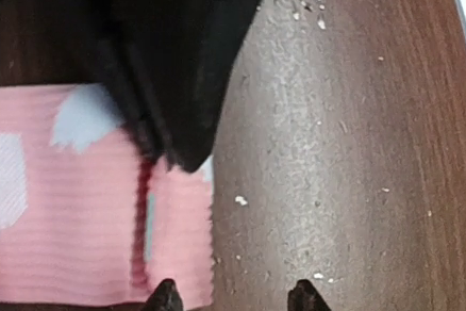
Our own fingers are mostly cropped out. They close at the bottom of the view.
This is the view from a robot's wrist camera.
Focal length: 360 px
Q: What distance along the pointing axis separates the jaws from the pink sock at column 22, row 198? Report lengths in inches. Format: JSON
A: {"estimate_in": 1.0}
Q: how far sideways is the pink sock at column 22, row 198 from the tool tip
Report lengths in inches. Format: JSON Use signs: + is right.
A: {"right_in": -3.0}
